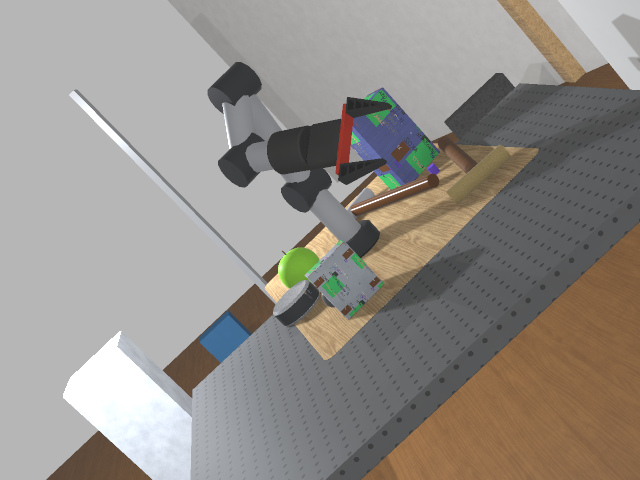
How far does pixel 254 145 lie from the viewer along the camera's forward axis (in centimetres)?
148.1

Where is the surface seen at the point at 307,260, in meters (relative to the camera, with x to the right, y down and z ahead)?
(-0.022, 0.037, 1.694)

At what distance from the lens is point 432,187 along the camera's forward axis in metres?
1.621

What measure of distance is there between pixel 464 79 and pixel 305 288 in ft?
12.040

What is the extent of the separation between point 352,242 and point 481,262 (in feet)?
1.418

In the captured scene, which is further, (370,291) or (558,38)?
(558,38)

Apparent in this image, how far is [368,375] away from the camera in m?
1.205

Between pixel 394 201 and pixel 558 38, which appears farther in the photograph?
pixel 558 38

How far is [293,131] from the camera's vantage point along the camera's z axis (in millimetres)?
1426

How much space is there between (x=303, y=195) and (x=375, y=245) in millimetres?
153

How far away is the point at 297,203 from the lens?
1624 mm

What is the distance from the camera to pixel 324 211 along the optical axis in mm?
1623

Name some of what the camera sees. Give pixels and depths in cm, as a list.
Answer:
- box (392, 142): 175.5 cm
- hammer (471, 167): 147.4 cm

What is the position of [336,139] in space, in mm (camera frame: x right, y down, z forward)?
(24, -148, 1390)

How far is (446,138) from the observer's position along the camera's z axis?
1.737 metres

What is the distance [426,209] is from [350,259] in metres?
0.218

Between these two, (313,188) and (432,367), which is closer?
(432,367)

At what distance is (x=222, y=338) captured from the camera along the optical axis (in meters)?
4.986
